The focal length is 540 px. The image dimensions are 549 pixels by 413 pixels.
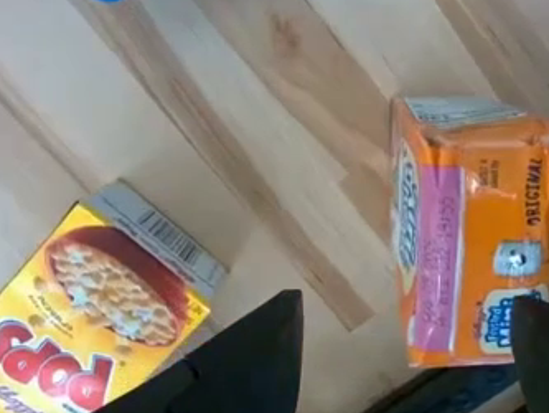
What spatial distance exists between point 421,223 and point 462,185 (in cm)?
2.1

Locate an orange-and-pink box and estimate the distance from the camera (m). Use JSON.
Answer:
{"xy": [469, 233], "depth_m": 0.136}

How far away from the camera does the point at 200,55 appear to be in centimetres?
25.6

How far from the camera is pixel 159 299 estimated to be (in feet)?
0.79

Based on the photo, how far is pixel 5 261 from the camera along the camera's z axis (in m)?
0.29

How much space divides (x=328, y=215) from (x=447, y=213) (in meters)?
0.13

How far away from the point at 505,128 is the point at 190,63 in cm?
16.2

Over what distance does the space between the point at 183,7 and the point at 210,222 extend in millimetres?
101

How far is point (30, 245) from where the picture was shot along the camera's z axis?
0.947 ft

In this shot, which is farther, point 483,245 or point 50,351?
point 50,351

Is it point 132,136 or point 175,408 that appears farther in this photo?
point 132,136

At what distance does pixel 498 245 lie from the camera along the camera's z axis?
0.14 meters

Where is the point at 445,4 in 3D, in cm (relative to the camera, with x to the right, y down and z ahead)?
(7.8, -9.3, 23.7)

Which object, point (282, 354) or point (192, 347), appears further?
point (192, 347)

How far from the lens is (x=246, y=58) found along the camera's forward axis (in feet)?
0.83

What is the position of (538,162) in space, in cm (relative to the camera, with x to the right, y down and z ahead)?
(6.8, -1.1, 13.0)

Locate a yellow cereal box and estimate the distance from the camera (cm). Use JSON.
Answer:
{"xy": [76, 324], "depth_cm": 24.9}

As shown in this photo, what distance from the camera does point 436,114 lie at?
0.562ft

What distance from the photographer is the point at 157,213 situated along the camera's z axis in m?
0.27
